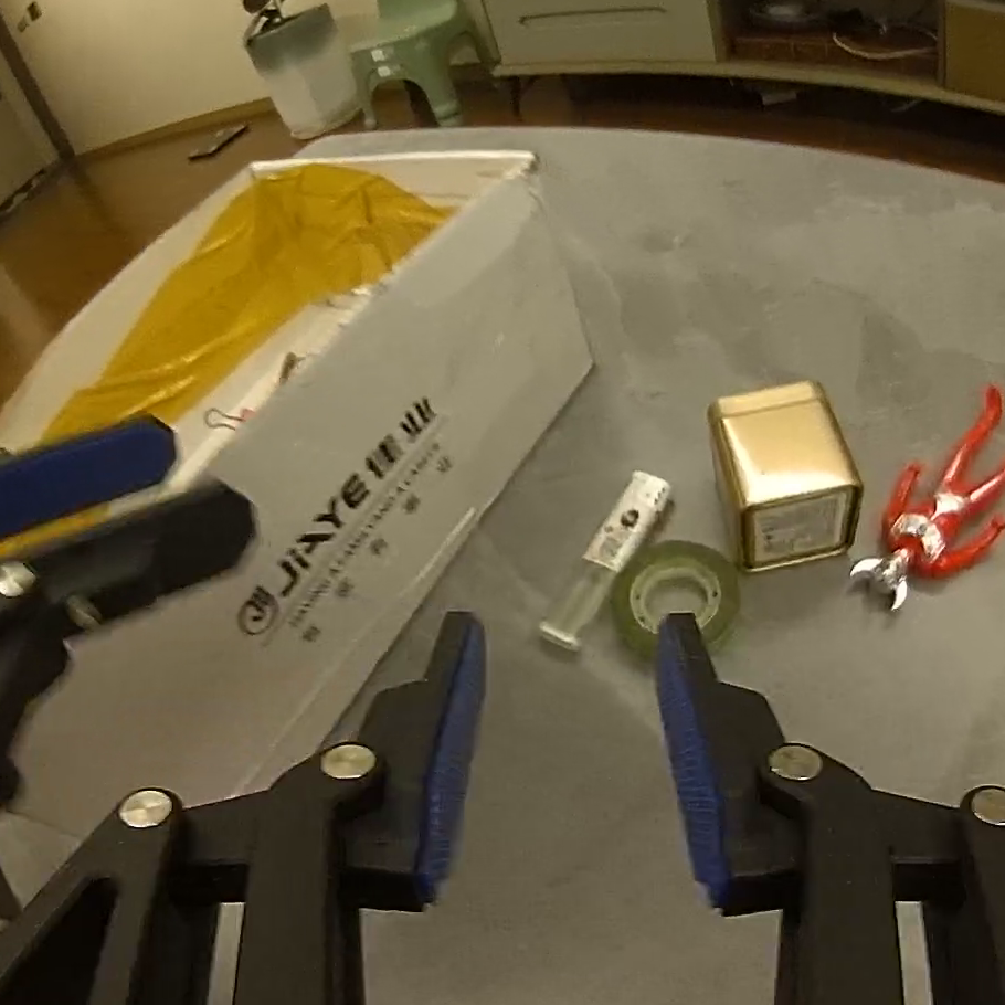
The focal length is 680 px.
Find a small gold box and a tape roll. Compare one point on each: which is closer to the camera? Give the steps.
Small gold box: pixel (789, 478), depth ≈ 22.3 cm
Tape roll: pixel (672, 579), depth ≈ 25.7 cm
Depths: 22.3 < 25.7
Closer to the camera: small gold box
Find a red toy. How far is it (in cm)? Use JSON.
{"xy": [923, 543], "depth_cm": 22.6}
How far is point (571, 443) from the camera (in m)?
0.320
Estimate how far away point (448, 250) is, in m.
0.234
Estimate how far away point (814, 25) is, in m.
1.223
